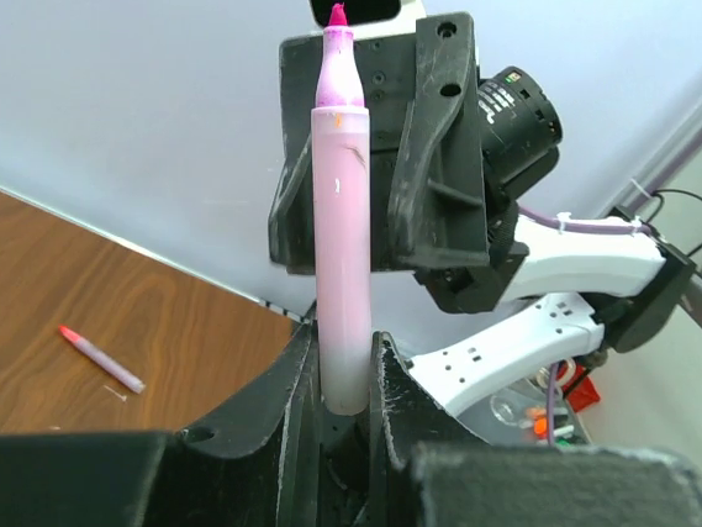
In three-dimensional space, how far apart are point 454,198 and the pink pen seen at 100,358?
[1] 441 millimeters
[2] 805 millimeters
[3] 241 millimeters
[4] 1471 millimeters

1

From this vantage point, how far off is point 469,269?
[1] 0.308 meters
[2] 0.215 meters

1

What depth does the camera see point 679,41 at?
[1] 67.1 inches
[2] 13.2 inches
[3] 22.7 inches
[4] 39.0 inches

3

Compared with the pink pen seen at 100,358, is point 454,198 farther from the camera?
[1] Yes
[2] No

2

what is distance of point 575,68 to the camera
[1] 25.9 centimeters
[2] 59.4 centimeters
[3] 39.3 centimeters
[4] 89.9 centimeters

2

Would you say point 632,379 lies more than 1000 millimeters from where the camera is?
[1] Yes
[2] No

1

